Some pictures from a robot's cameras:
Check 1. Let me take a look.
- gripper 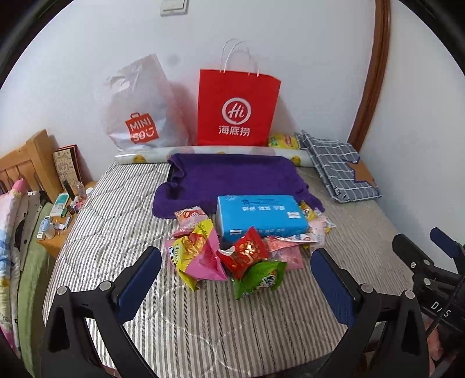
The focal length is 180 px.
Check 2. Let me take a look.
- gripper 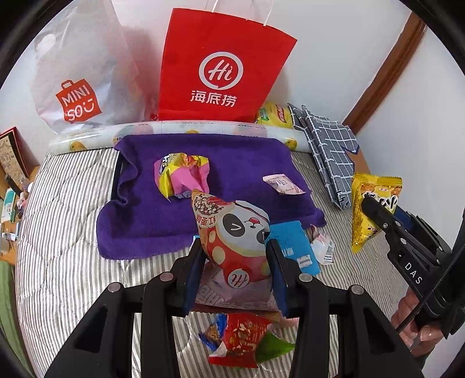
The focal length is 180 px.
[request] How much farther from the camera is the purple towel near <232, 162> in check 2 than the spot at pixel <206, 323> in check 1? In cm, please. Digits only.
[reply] 14.9
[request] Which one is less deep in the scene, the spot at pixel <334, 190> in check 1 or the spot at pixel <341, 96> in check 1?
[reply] spot at pixel <334, 190> in check 1
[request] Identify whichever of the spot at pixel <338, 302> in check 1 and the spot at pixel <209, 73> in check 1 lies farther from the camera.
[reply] spot at pixel <209, 73> in check 1
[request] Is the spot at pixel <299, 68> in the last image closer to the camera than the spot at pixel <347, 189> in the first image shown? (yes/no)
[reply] yes
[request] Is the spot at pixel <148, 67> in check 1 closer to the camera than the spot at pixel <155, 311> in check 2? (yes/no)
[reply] no
